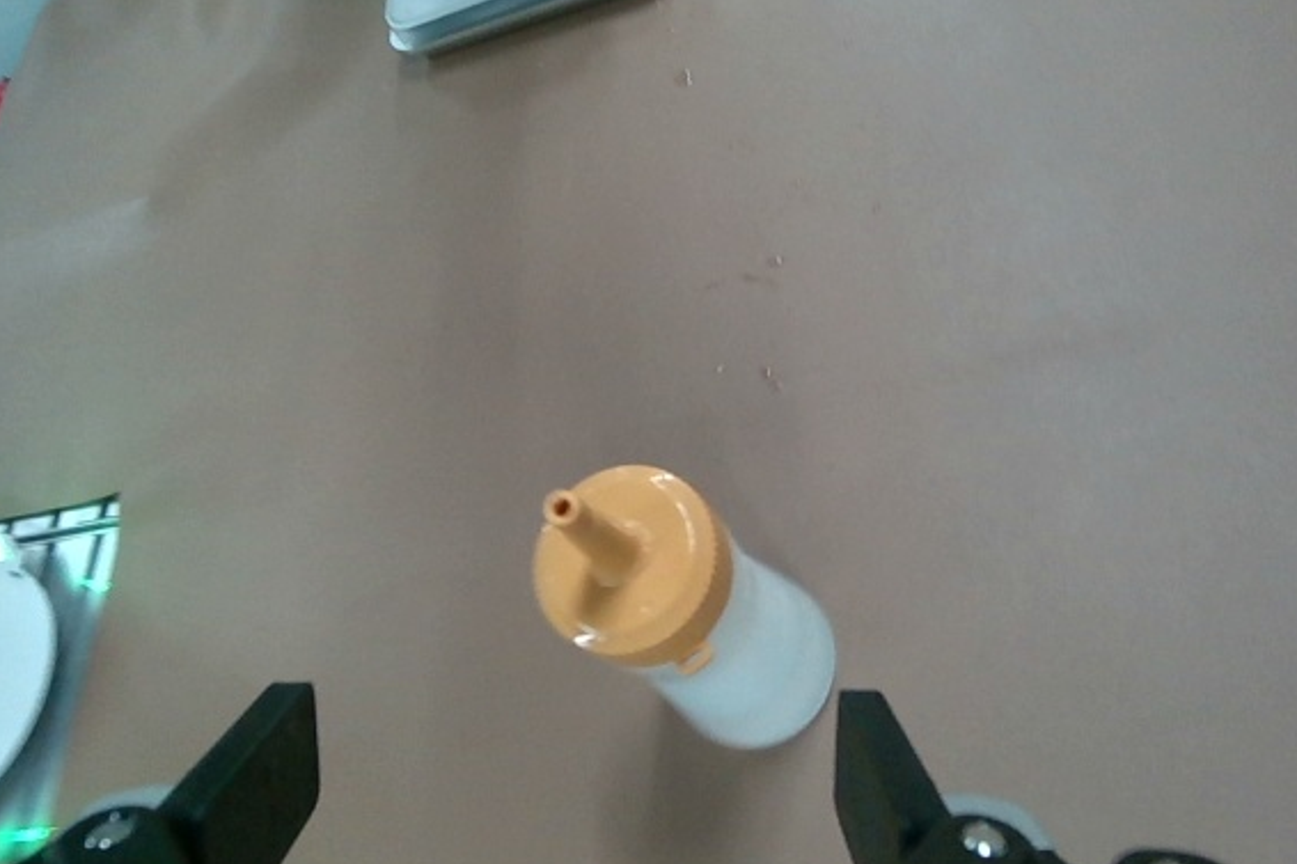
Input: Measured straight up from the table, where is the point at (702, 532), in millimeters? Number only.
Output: 158
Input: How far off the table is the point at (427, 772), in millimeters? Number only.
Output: 0
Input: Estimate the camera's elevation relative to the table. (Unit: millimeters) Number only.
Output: 375
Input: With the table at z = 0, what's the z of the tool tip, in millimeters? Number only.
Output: 216
